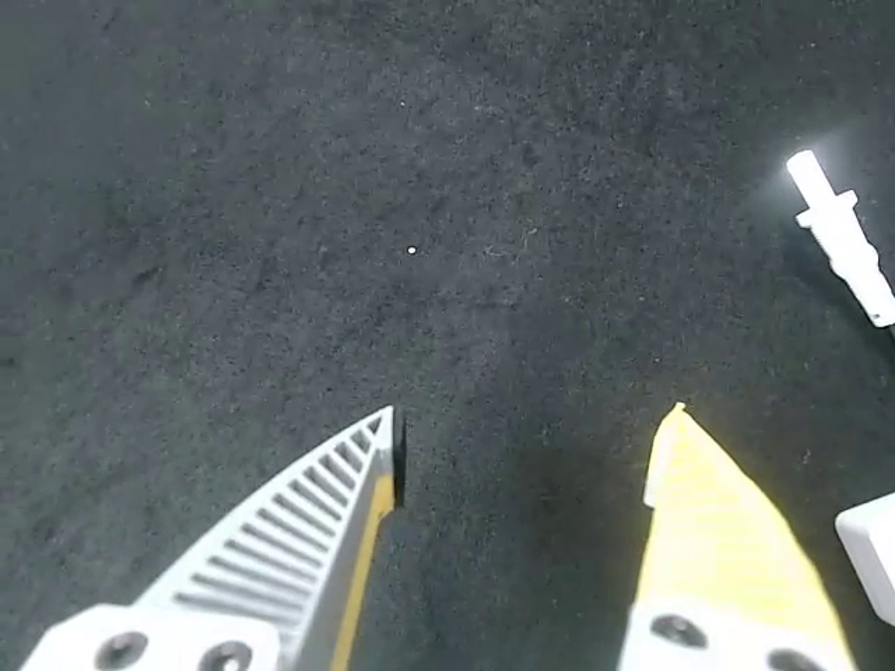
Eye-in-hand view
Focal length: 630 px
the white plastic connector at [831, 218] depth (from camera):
171 millimeters
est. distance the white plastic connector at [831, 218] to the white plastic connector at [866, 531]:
81 millimeters
